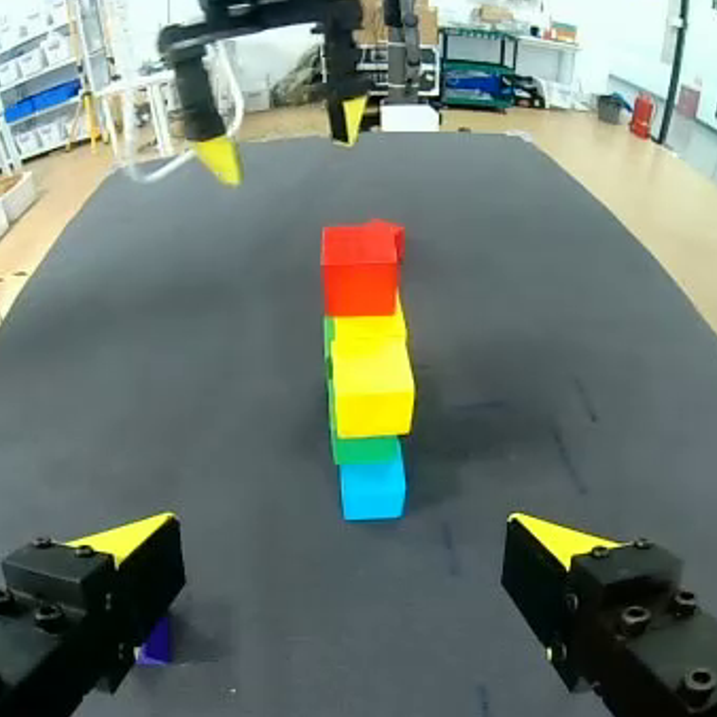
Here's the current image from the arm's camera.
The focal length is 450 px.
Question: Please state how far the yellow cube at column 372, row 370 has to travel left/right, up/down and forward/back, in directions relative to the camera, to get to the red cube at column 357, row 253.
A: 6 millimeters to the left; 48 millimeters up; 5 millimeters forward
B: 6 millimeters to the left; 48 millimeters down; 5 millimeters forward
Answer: A

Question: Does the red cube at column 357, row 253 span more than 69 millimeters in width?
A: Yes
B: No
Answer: B

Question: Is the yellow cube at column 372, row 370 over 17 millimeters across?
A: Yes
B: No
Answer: A

